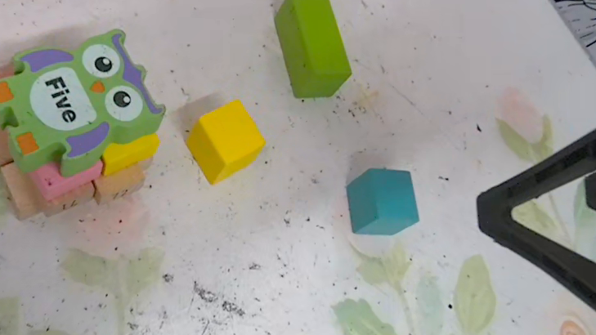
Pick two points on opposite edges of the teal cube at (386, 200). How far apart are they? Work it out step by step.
Actual size ≈ 3.9 cm
Endpoints: (349, 206), (415, 197)
Size in the image = √((415 - 349)² + (206 - 197)²) = 67 px
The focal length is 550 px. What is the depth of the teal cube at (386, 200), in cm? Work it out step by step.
Depth = focal length · actual size / size in the image = 550 · 3.9 / 67 = 32.0 cm
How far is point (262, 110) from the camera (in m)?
0.359
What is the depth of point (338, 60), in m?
0.358
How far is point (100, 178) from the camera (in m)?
0.274
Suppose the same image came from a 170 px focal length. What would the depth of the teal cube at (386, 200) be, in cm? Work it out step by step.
Depth = focal length · actual size / size in the image = 170 · 3.9 / 67 = 9.9 cm
